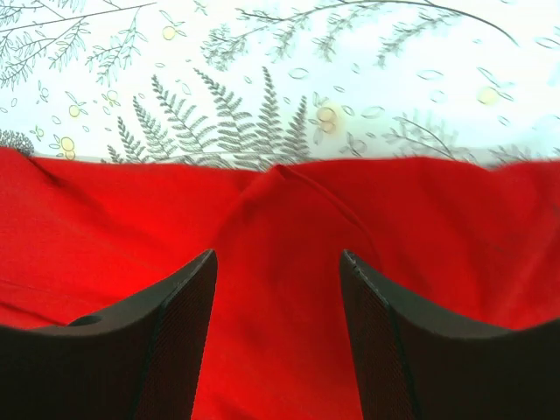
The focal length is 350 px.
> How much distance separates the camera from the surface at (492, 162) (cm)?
Depth: 17.0 cm.
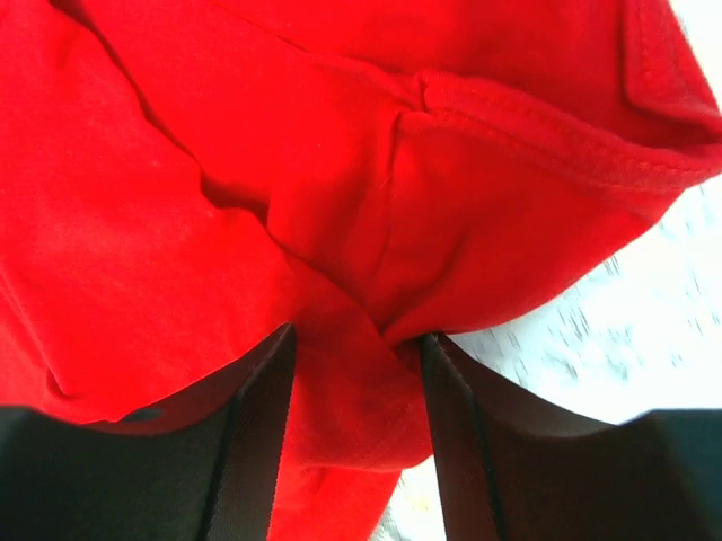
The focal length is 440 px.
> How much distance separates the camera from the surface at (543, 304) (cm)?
Depth: 13.0 cm.
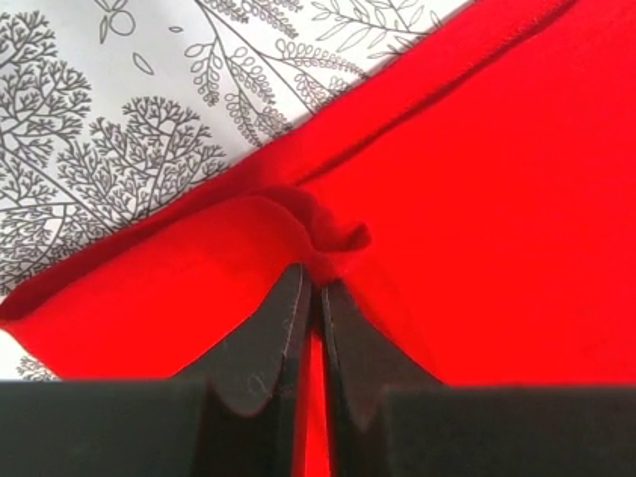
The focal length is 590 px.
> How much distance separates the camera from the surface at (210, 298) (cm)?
Depth: 16.8 cm.
